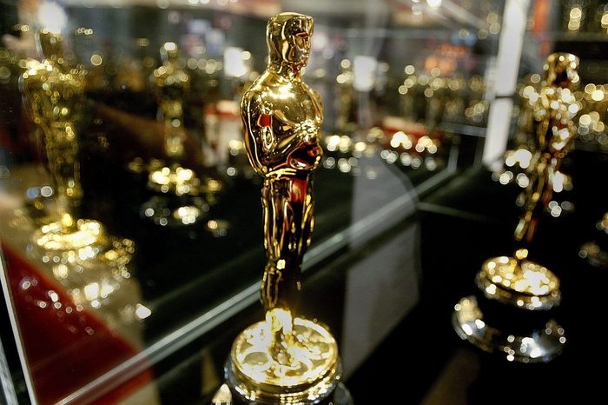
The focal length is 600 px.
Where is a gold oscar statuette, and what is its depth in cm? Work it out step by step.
Pixel: (536, 199)
Endpoints: (507, 358), (565, 53)
Apparent size = sqrt((565 - 507)^2 + (358 - 53)^2) = 310 px
Actual size: about 33.5 cm
Depth = focal length * actual size / apparent size = 600 * 33.5 / 310 = 64.8 cm
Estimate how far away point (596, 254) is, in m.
0.854
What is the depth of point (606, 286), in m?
0.782
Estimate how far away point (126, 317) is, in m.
0.669
